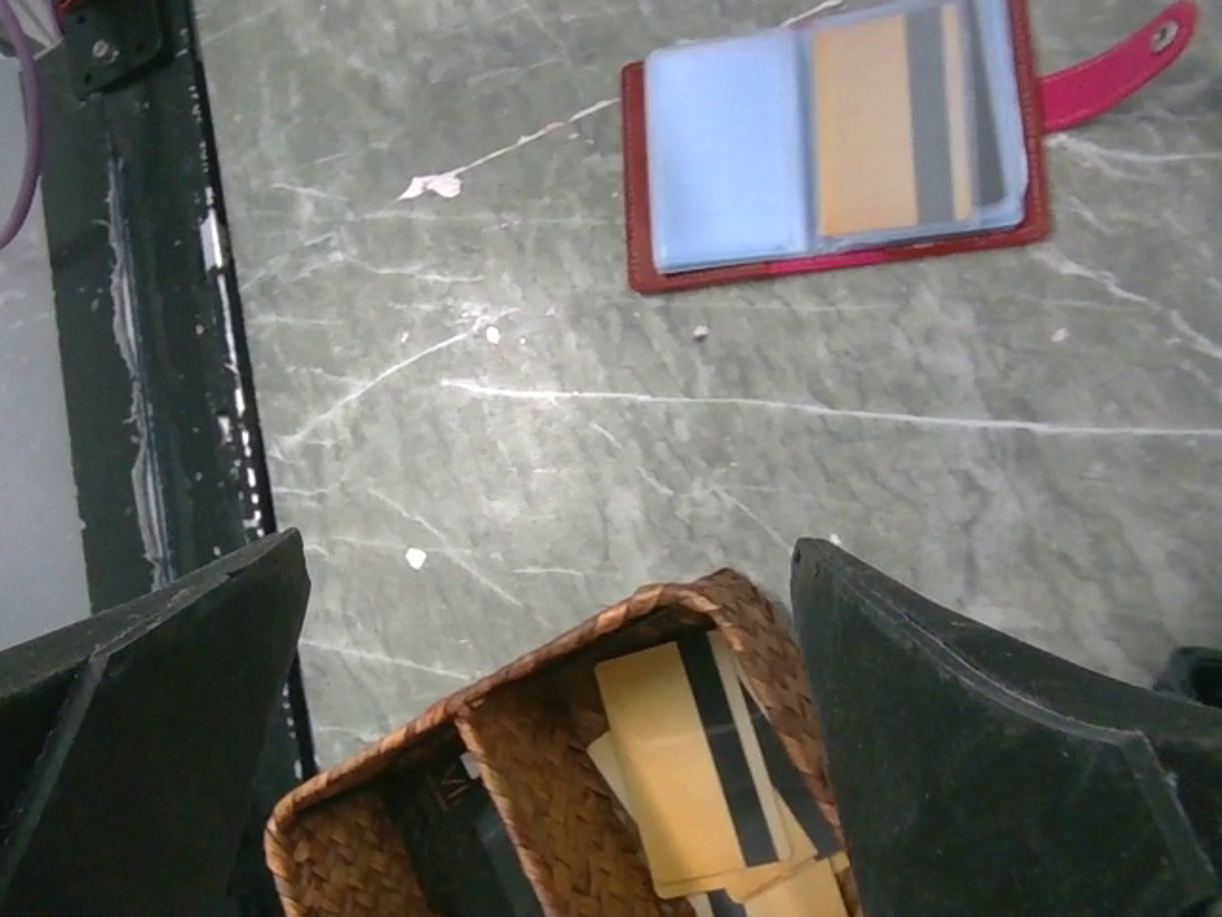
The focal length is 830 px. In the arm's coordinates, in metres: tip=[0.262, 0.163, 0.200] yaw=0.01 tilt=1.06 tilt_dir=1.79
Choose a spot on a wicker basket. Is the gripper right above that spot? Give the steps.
Wicker basket: at (522, 717)
Spot straight below the gripper: (724, 569)
Error right in the picture ≈ -0.072 m
Error up in the picture ≈ -0.054 m
Picture right, in the arm's axes = (cos(yaw), sin(yaw)) = (cos(0.01), sin(0.01)) = (1.000, 0.010)
Picture up, in the arm's axes = (-sin(yaw), cos(yaw)) = (-0.010, 1.000)
Move = error right × picture right + error up × picture up = -0.072 × (1.000, 0.010) + (-0.054) × (-0.010, 1.000) = (-0.071, -0.055) m
New position = tip + move = (0.262, 0.163) + (-0.071, -0.055) = (0.191, 0.108) m
Distance to move = √((-0.071)² + (-0.055)²) = 0.090 m
Lined up (within 0.02 m)? 0.090 ≥ 0.02, so no
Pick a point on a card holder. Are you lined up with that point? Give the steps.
Card holder: at (1012, 220)
Spot straight below the gripper: (724, 569)
Error right in the picture ≈ 0.108 m
Error up in the picture ≈ 0.125 m
Picture right, in the arm's axes = (cos(yaw), sin(yaw)) = (cos(0.01), sin(0.01)) = (1.000, 0.010)
Picture up, in the arm's axes = (-sin(yaw), cos(yaw)) = (-0.010, 1.000)
Move = error right × picture right + error up × picture up = 0.108 × (1.000, 0.010) + 0.125 × (-0.010, 1.000) = (0.107, 0.126) m
New position = tip + move = (0.262, 0.163) + (0.107, 0.126) = (0.369, 0.289) m
Distance to move = √(0.107² + 0.126²) = 0.165 m
Lined up (within 0.02 m)? 0.165 ≥ 0.02, so no
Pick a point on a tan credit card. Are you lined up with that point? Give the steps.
Tan credit card: at (894, 167)
Spot straight below the gripper: (724, 569)
Error right in the picture ≈ 0.069 m
Error up in the picture ≈ 0.150 m
Picture right, in the arm's axes = (cos(yaw), sin(yaw)) = (cos(0.01), sin(0.01)) = (1.000, 0.010)
Picture up, in the arm's axes = (-sin(yaw), cos(yaw)) = (-0.010, 1.000)
Move = error right × picture right + error up × picture up = 0.069 × (1.000, 0.010) + 0.150 × (-0.010, 1.000) = (0.068, 0.151) m
New position = tip + move = (0.262, 0.163) + (0.068, 0.151) = (0.330, 0.314) m
Distance to move = √(0.068² + 0.151²) = 0.166 m
Lined up (within 0.02 m)? 0.166 ≥ 0.02, so no
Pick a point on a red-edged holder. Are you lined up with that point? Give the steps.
Red-edged holder: at (1074, 94)
Spot straight below the gripper: (724, 569)
Error right in the picture ≈ 0.132 m
Error up in the picture ≈ 0.170 m
Picture right, in the arm's axes = (cos(yaw), sin(yaw)) = (cos(0.01), sin(0.01)) = (1.000, 0.010)
Picture up, in the arm's axes = (-sin(yaw), cos(yaw)) = (-0.010, 1.000)
Move = error right × picture right + error up × picture up = 0.132 × (1.000, 0.010) + 0.170 × (-0.010, 1.000) = (0.130, 0.171) m
New position = tip + move = (0.262, 0.163) + (0.130, 0.171) = (0.392, 0.334) m
Distance to move = √(0.130² + 0.171²) = 0.215 m
Lined up (within 0.02 m)? 0.215 ≥ 0.02, so no
